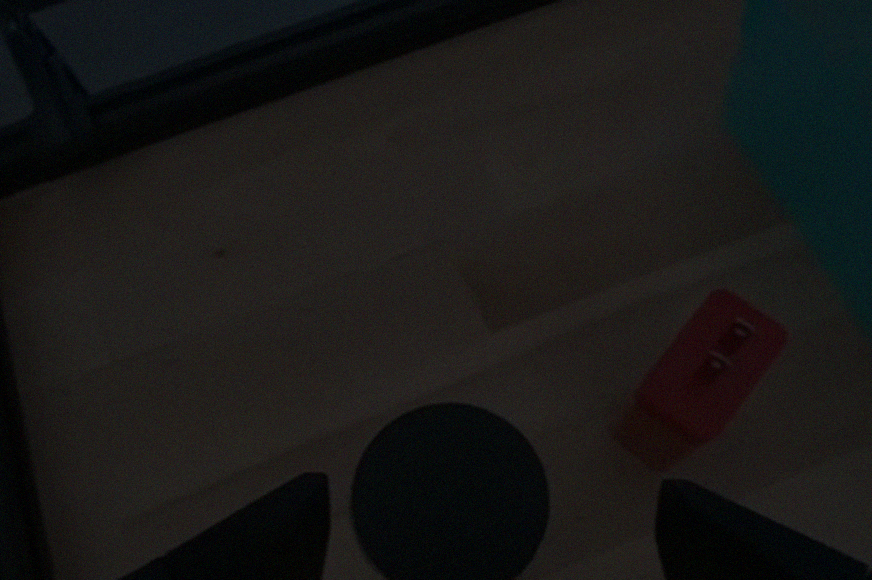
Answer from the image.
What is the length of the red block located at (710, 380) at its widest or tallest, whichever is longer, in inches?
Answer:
Estimated 2.5 in.
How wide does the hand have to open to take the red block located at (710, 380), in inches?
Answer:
I'd estimate 1.1 in.
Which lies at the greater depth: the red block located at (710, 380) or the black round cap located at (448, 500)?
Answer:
Looks like the red block.
